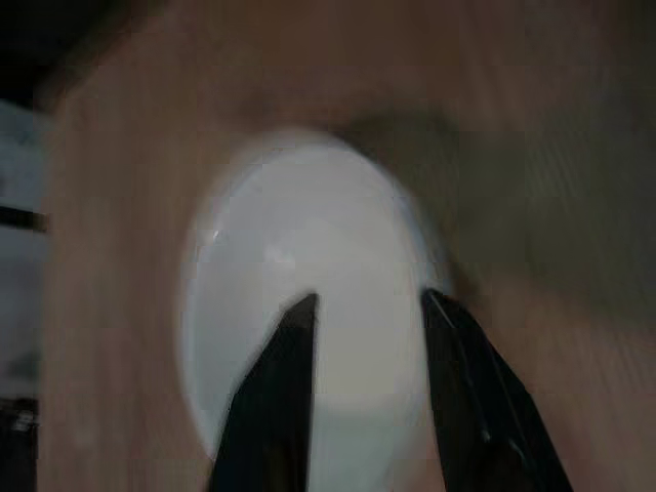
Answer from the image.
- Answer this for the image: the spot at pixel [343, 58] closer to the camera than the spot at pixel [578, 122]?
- No.
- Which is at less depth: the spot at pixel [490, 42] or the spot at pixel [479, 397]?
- The spot at pixel [479, 397].
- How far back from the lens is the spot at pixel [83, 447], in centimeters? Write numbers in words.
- Thirty-seven centimetres.
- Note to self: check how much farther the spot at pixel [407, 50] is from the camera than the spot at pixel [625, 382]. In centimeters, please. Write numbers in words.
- Seven centimetres.
